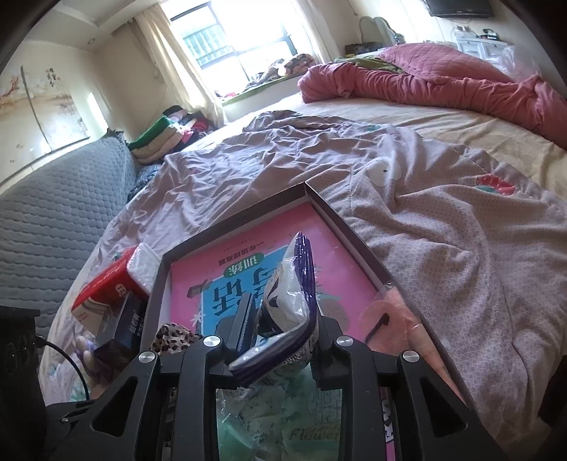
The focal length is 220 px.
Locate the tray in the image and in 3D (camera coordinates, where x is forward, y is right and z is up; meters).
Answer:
(331, 222), at (0.226, 0.054, 0.021)

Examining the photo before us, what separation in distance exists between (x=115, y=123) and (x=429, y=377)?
2845mm

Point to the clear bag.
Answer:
(276, 417)

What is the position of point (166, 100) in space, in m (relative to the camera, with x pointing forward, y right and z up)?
(2.004, -1.382, 1.737)

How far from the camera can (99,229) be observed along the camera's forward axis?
32.84 inches

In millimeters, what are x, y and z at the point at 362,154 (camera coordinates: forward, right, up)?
(340, 144, 153)

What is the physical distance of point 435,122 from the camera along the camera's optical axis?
34.2 cm

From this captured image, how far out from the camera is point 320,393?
95 mm

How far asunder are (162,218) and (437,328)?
54.3 cm

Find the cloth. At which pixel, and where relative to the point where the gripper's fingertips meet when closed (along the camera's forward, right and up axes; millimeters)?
(173, 337), offset (18, -85, -38)

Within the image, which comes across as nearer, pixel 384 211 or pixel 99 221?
pixel 384 211

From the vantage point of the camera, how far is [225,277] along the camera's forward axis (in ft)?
0.788

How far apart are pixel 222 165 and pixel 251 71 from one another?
3.197m

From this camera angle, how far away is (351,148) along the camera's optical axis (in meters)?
0.366

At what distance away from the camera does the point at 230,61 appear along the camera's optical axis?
8.106ft

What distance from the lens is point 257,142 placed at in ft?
2.076

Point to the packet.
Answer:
(286, 312)

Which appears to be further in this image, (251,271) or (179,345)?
(251,271)

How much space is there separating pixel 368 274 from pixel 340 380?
4.77 inches

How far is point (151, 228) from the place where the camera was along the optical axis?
0.492 metres

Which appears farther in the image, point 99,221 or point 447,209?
point 99,221
